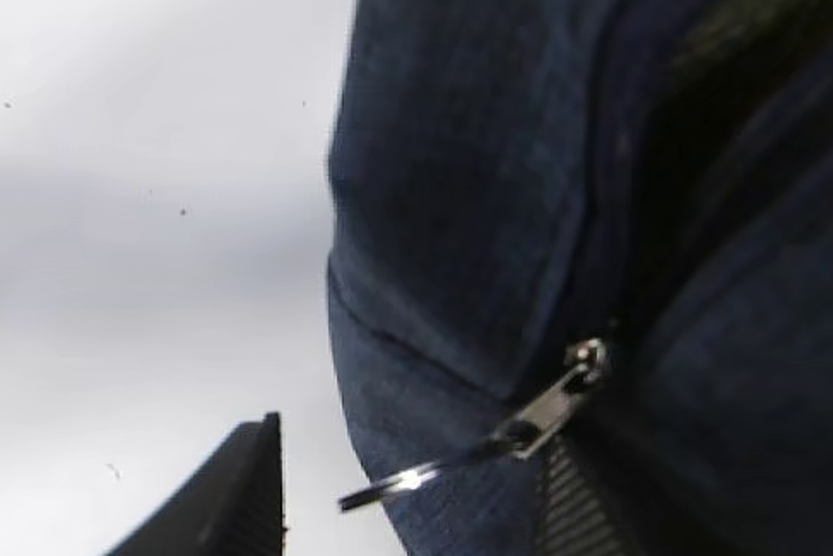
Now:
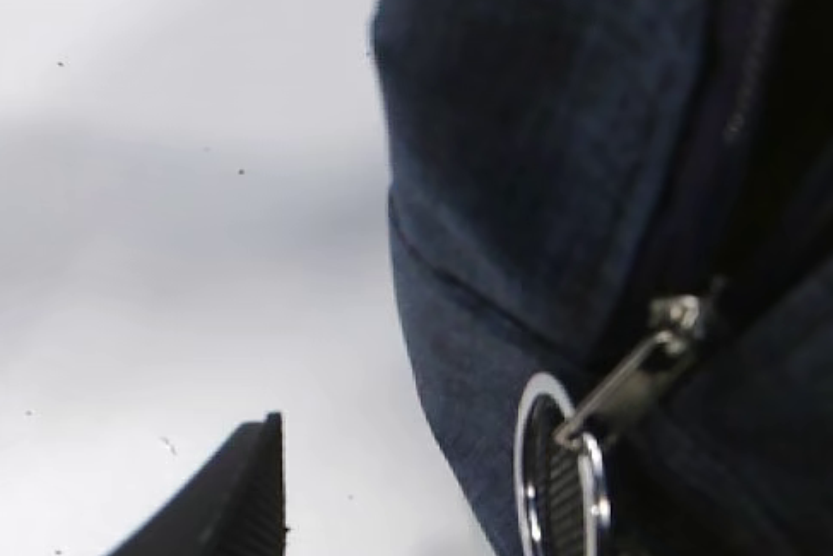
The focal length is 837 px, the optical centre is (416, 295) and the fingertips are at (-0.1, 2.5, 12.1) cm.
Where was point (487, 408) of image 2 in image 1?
[411, 439]
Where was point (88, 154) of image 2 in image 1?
[37, 193]
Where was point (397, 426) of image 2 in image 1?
[329, 448]
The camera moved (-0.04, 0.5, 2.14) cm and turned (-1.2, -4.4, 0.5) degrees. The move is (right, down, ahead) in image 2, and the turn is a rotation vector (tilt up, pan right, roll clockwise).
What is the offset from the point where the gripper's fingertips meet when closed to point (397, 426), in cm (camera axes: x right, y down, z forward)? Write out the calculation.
In image 1: (329, 448)
Lens distortion: small
Corrected for the turn = (329, 448) rotated by (1.2, 4.4, -0.5) degrees = (395, 430)
Shift in y = 430 - 426 = 4 px, too small to triangulate
Depth by eye ≈ 21.6 cm
Right of the camera = (x - centre x) · depth / focal length = (397 - 416) · 21.6 / 837 = -0.5 cm
Down from the camera = (y - centre y) · depth / focal length = (426 - 295) · 21.6 / 837 = 3.4 cm
Offset = (right, down, depth) - fingertips = (-0.5, 3.4, 21.6) - (-0.1, 2.5, 12.1) = (-0.4, 0.9, 9.5) cm
Would the fingertips close on that exact spot? no
